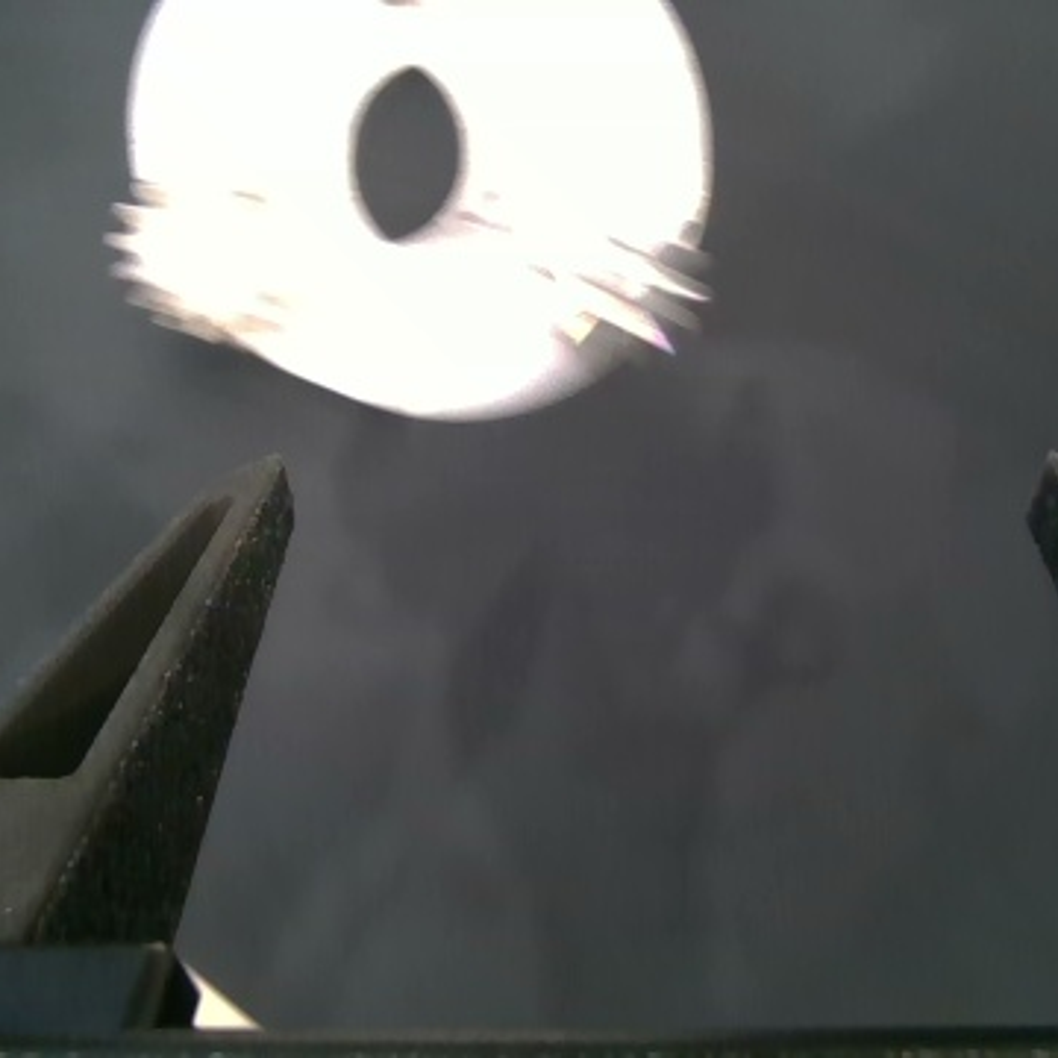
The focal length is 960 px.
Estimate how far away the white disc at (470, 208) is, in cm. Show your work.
Actual span ~ 16.5 cm
Edges: (139, 208), (703, 208)
Span in the image = 703 - 139 = 564 px
Depth = focal length * actual span / span in the image = 960 * 16.5 / 564 = 28.1 cm
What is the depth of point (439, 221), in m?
0.279
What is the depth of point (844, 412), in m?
0.300
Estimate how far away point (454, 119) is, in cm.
27.4
